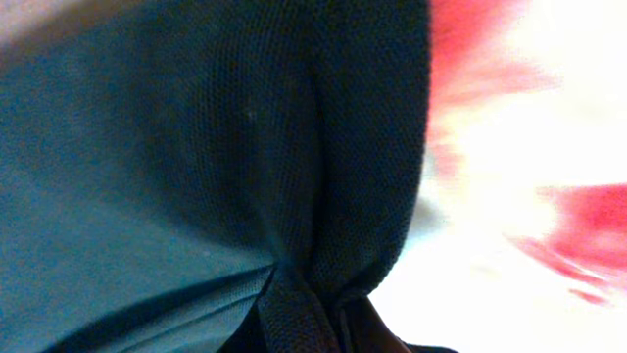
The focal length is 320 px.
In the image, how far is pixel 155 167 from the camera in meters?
0.093

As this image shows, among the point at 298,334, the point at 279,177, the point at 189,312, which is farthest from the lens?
the point at 189,312

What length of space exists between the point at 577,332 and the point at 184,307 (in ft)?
0.561

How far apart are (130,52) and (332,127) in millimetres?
55

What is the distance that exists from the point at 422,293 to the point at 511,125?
0.248ft

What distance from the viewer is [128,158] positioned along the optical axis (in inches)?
3.67

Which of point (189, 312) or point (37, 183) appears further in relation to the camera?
point (189, 312)

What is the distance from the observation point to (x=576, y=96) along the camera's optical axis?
0.282 ft

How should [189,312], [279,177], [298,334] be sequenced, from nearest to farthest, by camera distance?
[298,334]
[279,177]
[189,312]

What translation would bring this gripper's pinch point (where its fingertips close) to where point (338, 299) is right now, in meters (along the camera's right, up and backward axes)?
(0.007, 0.006, 0.021)

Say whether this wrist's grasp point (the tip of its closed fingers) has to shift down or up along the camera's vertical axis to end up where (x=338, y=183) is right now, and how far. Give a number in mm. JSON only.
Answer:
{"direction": "up", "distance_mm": 32}

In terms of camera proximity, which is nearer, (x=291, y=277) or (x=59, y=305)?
(x=291, y=277)

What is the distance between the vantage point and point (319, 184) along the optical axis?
0.284 feet

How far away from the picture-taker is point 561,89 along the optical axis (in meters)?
0.085

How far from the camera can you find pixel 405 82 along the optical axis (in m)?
0.074

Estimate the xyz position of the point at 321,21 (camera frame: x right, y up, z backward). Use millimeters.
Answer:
(3, 35, -72)

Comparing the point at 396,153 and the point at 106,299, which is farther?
the point at 106,299

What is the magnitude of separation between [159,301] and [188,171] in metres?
0.066

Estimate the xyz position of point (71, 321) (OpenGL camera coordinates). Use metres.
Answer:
(-0.104, -0.063, -0.137)

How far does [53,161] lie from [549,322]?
198 mm

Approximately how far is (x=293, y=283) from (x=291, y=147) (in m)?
0.034

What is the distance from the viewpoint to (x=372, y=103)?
0.249 feet

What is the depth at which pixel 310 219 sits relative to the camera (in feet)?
0.288

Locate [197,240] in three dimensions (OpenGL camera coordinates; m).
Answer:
(-0.037, -0.021, -0.104)

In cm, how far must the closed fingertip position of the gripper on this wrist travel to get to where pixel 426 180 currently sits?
4.9

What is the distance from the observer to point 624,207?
0.100 m

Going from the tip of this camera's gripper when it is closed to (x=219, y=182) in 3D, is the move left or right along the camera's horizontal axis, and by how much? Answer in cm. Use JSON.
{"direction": "left", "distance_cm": 2.6}
